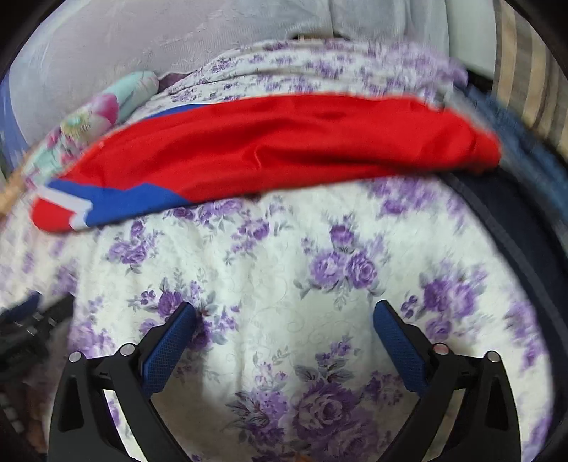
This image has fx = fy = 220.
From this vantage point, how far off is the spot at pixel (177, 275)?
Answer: 4.5 inches
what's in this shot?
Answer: A folded red cloth with blue and white at one end lies on white fabric with a purple floral print, with black gripper fingers in the foreground.
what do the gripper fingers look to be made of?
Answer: black plastic, probably, with metal screws
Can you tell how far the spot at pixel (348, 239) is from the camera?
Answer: 5.2 inches
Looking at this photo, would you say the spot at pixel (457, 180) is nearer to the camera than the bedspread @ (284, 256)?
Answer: No
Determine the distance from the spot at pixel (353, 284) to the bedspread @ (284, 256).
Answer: 1.7 inches
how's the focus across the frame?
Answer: mostly sharp in the middle, blurrier at the edges
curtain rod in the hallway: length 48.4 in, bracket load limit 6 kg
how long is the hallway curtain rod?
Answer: 48.4 in
